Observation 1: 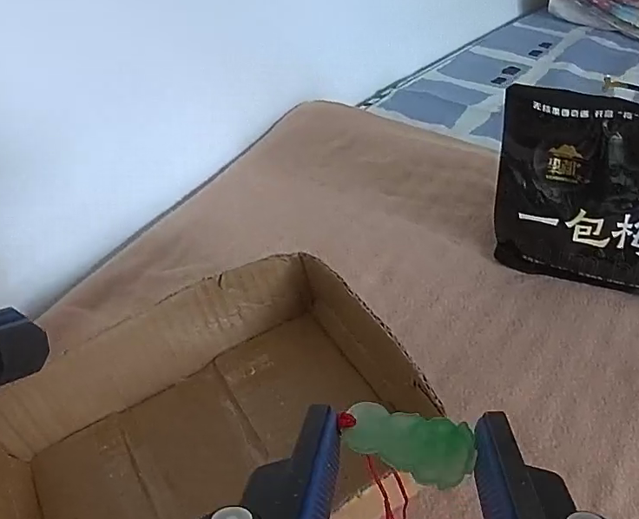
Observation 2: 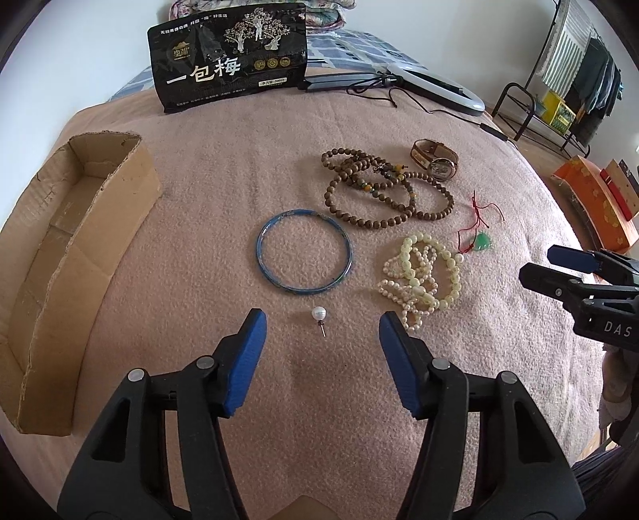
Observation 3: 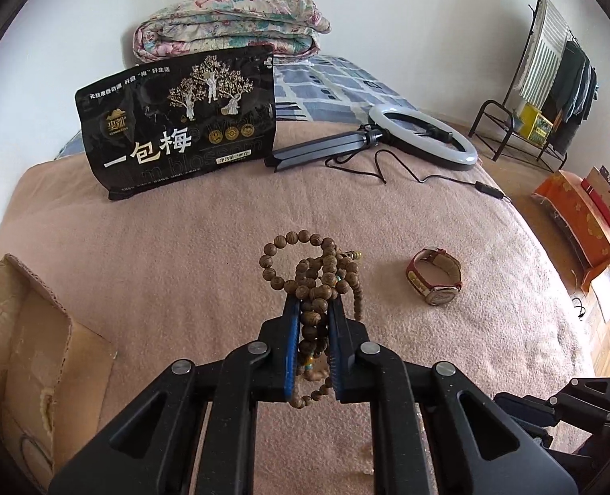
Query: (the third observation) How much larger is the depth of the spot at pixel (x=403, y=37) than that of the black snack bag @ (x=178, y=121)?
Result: 79.2 centimetres
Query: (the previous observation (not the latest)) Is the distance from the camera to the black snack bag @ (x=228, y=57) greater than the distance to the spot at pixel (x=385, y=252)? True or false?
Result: true
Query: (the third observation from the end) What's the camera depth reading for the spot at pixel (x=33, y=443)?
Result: 31.9 centimetres
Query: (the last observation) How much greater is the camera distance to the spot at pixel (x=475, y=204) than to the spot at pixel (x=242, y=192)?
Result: 5.4 centimetres
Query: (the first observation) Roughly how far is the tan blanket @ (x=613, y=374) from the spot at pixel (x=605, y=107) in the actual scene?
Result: 18.2 centimetres
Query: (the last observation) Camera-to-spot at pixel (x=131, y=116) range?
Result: 18.8 centimetres
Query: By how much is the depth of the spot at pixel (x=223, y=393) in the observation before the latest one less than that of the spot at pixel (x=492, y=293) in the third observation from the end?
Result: 32.7 centimetres
